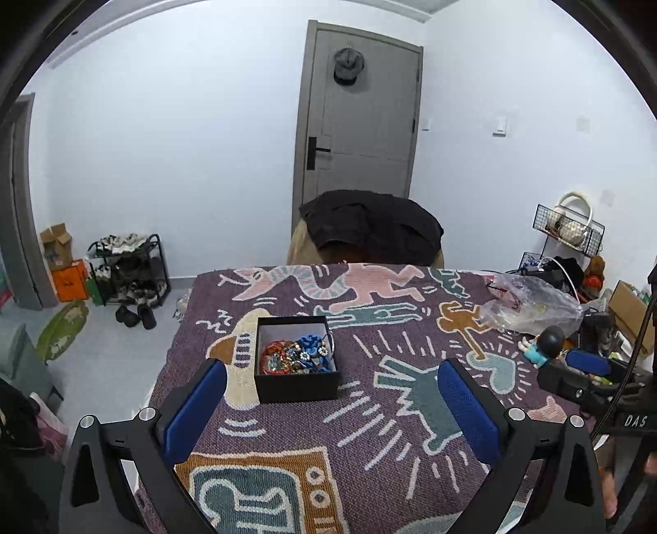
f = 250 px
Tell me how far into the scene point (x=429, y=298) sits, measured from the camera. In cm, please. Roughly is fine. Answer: 57
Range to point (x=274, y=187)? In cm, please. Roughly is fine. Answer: 162
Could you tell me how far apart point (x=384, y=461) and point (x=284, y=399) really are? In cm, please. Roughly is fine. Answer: 15
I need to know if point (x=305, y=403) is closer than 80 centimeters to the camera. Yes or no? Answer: Yes
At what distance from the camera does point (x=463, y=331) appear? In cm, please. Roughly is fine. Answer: 47
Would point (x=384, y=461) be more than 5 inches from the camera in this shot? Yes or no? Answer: Yes
